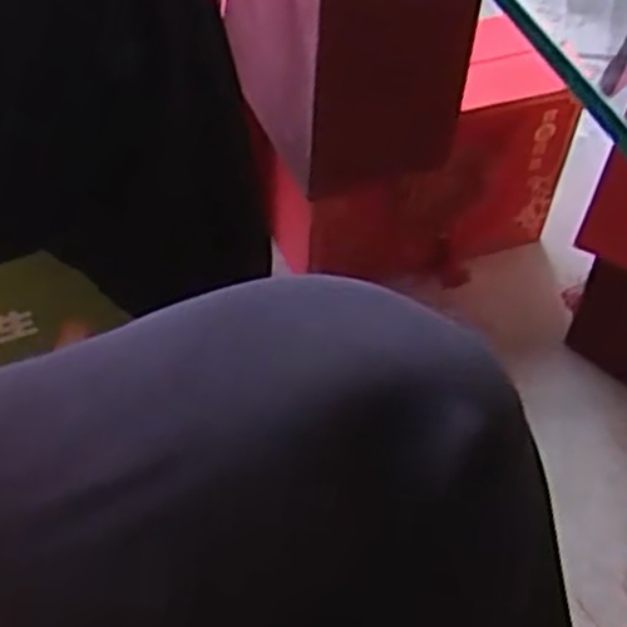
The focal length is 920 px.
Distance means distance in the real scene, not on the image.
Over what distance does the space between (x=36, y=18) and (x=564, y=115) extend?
561 mm

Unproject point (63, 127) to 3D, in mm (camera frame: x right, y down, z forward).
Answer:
(-131, -98, 477)

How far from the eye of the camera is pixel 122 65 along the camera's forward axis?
0.47m

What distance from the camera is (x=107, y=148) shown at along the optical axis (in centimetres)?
48.7

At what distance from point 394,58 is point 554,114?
23.0cm

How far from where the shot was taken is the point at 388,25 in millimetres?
668

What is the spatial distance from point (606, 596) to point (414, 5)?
461 millimetres

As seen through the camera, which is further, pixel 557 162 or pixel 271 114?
pixel 557 162

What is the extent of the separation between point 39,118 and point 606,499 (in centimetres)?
54.9

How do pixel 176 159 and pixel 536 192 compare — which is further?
pixel 536 192

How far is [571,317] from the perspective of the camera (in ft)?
2.89

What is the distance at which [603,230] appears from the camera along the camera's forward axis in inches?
26.03

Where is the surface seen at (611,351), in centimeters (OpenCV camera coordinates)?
(27.5, 3.6, 86.6)

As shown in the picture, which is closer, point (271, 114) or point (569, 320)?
point (271, 114)

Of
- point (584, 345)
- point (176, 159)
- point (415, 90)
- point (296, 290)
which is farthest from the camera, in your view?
point (584, 345)

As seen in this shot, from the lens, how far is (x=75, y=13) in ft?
1.46

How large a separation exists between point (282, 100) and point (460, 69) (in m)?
0.14

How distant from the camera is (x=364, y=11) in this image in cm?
65.8

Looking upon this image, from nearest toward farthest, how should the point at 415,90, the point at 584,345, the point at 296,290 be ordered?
the point at 296,290 < the point at 415,90 < the point at 584,345

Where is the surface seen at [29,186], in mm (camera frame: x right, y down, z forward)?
(-154, -69, 491)

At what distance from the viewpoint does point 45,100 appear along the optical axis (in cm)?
46.6

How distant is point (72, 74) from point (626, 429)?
0.58 m

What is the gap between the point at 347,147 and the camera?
0.80 meters
